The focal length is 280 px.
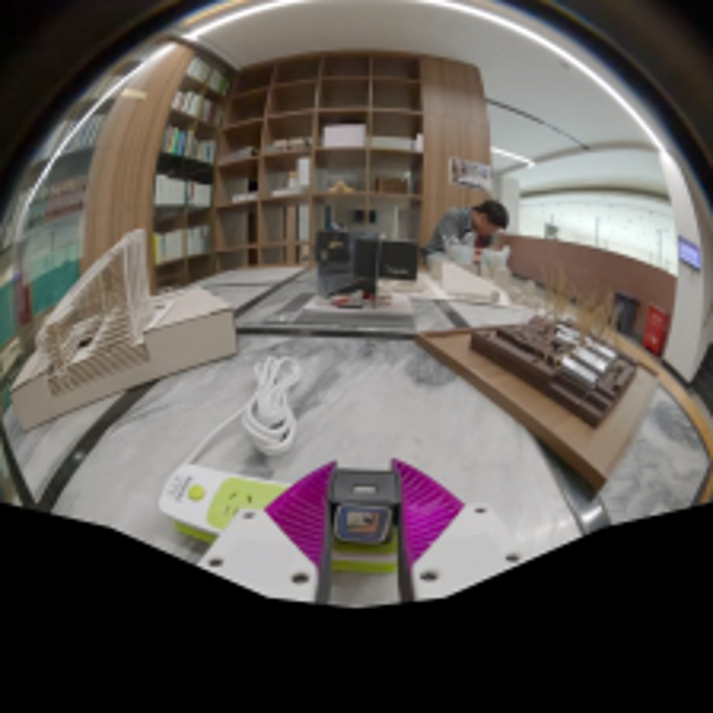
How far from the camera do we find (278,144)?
2.138 m

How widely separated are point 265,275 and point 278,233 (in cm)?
208.5

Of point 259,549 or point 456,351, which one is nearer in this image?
point 259,549

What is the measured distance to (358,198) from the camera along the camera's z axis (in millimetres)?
2513

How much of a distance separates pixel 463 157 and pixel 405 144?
1325 millimetres

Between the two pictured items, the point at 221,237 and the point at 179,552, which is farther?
the point at 221,237

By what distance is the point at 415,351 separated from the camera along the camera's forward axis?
504 mm

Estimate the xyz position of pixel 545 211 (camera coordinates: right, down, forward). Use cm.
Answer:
(493.3, -376.8, 521.9)

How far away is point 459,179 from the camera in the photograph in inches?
86.40

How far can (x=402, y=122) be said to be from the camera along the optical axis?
216.9cm

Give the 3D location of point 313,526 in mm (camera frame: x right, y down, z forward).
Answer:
(-16, 64, 89)

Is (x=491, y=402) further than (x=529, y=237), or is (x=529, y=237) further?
(x=529, y=237)

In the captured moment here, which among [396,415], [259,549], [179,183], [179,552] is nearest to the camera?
[259,549]

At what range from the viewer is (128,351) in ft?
1.082

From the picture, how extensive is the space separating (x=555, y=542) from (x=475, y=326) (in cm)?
57.7

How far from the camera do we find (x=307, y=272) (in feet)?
4.557

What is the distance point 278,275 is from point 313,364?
0.986 meters

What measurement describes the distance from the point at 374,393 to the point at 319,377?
0.087 m

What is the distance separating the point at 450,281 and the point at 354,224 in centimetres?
574.2

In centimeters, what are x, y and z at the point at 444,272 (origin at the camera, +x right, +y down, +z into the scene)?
(36.9, -35.5, 110.6)

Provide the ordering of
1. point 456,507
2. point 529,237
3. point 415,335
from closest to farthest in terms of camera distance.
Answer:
point 456,507, point 415,335, point 529,237

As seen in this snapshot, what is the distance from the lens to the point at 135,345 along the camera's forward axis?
33.4 centimetres

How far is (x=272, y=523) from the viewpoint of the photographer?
8.8 centimetres
